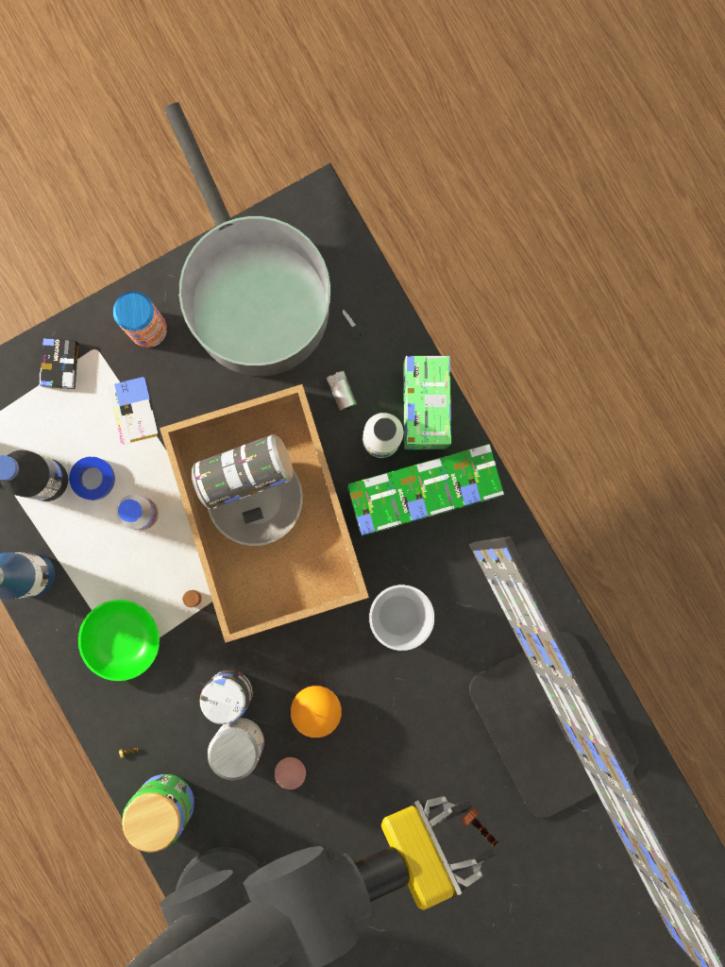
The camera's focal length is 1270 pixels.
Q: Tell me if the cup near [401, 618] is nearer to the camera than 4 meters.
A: Yes.
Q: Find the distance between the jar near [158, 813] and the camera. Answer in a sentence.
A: It's about 1.60 meters away.
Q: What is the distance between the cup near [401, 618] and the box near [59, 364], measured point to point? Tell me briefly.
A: Roughly 0.59 meters in a straight line.
